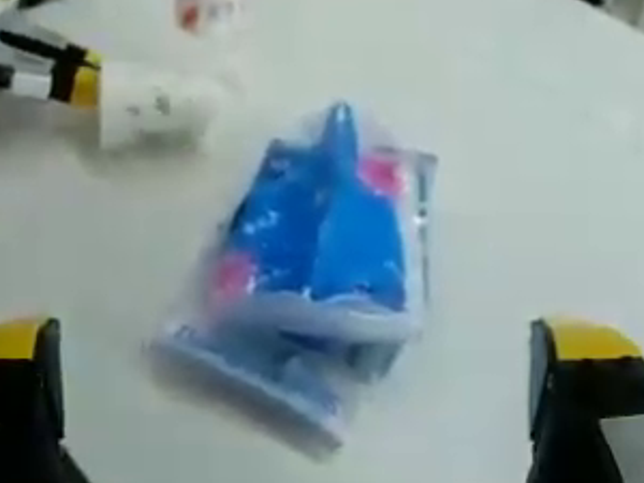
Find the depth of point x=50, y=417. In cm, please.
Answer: 7.9
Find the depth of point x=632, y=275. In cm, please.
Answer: 31.0
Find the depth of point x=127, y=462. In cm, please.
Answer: 19.1
